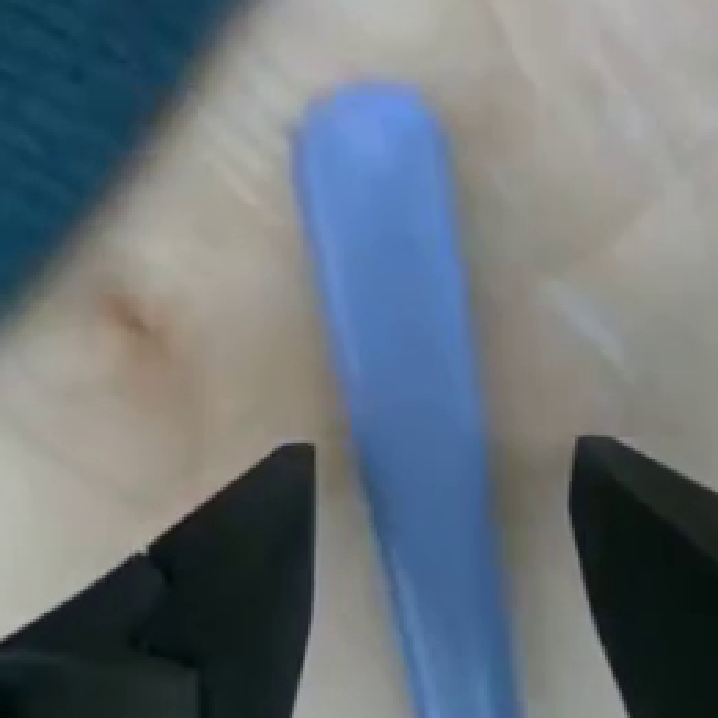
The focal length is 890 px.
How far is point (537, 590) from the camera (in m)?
0.115
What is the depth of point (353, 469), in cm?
11.3
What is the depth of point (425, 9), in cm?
10.7
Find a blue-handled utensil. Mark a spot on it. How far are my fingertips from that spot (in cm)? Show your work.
Where the fingertips would meet: at (442, 472), depth: about 10.9 cm
Blue-handled utensil: at (408, 496), depth: about 10.9 cm
Ahead = object depth - fingertip depth = 10.9 - 10.9 = 0.0 cm
Right of the fingertips: about -0.4 cm
Down from the fingertips: about 0.3 cm
Distance = sqrt(ahead^2 + right^2 + down^2) = sqrt(0.0^2 + (-0.4)^2 + 0.3^2) = 0.5 cm
